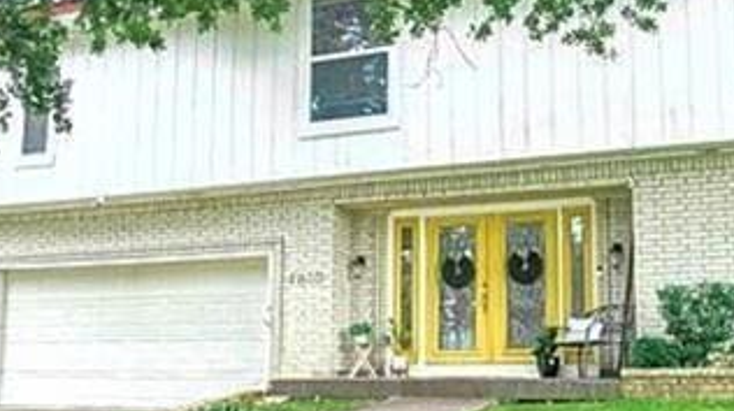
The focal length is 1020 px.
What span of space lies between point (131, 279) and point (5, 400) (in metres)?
2.74

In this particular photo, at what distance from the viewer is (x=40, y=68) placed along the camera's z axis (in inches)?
341

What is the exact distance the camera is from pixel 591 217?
502 inches

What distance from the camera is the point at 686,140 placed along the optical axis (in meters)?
11.6

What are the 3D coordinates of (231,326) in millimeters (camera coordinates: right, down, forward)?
(-1887, 1682, 14157)

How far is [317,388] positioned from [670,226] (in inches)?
178

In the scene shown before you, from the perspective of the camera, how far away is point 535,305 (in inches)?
503

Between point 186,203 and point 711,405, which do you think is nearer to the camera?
point 711,405

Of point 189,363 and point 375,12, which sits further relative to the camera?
point 189,363

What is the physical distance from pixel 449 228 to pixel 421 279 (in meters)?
0.76

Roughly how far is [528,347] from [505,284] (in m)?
0.86

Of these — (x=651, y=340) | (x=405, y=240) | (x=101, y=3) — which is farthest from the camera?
(x=405, y=240)

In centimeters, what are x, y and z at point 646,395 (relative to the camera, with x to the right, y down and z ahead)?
(290, 198, 1050)

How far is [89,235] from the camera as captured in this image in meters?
15.1

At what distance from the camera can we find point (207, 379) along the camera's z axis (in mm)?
14133

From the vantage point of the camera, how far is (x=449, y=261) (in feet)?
43.6

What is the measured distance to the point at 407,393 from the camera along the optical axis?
11.2 m

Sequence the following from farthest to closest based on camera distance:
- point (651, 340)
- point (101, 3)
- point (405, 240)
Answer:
1. point (405, 240)
2. point (651, 340)
3. point (101, 3)

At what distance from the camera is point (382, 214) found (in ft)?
45.0

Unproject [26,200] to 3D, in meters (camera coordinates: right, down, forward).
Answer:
(-4.98, -0.06, 15.03)

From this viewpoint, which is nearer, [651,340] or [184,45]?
[651,340]

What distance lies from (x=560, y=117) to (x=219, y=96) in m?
4.72

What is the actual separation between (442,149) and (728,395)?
175 inches
